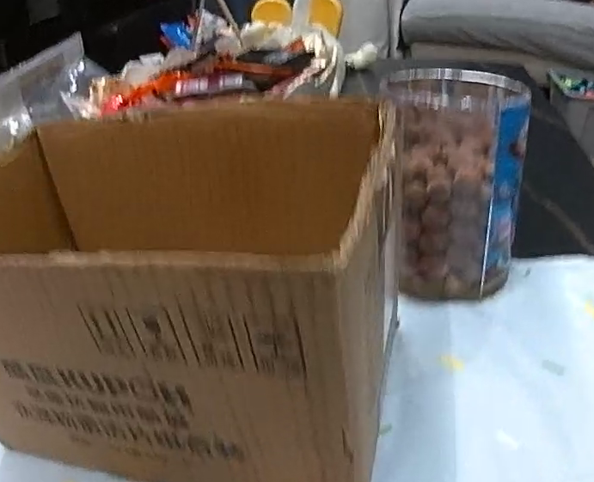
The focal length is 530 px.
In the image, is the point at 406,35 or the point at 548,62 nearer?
the point at 548,62

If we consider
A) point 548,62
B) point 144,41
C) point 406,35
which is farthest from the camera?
point 144,41

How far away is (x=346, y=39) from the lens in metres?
2.43

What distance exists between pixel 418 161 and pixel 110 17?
6.656 ft

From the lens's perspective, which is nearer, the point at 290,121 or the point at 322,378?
the point at 322,378

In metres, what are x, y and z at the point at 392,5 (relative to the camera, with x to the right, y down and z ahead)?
(0.403, -1.133, 2.315)

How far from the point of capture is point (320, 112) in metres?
0.27

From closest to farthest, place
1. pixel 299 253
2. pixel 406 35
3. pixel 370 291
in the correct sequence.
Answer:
pixel 370 291 < pixel 299 253 < pixel 406 35

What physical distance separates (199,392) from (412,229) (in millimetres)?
198

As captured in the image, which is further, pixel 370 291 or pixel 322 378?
pixel 370 291

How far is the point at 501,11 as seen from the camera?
5.321ft

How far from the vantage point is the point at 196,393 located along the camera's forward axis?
18.9 centimetres

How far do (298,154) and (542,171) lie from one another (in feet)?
1.17

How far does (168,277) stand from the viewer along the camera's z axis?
15.7 centimetres

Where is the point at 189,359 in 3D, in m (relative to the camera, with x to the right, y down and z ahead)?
(-0.038, 0.040, 0.178)

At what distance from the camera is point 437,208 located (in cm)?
32.5

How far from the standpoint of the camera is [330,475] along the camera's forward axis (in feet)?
0.67

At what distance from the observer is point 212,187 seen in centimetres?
31.3

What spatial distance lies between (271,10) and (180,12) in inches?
52.51

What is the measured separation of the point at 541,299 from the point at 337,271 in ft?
0.83

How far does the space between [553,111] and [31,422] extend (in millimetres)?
744

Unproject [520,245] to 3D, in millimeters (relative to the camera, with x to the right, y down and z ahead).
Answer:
(184, -1, 414)

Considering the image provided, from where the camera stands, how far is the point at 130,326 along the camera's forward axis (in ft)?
0.58
